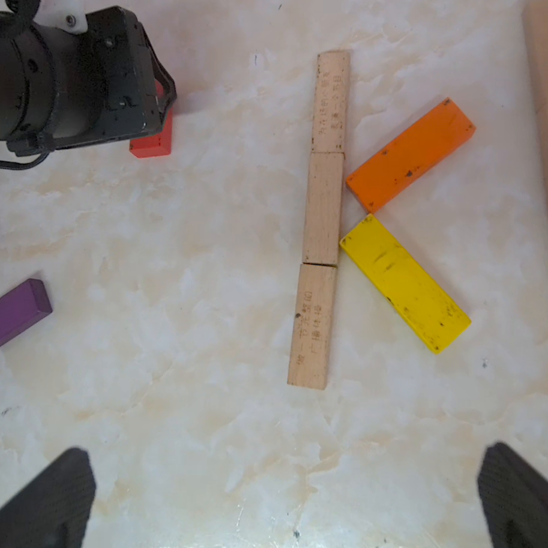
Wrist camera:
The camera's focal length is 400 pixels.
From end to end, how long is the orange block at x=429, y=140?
Approx. 9.0 centimetres
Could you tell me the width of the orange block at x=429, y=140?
Approx. 3.0 centimetres
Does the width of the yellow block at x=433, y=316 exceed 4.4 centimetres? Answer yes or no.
No
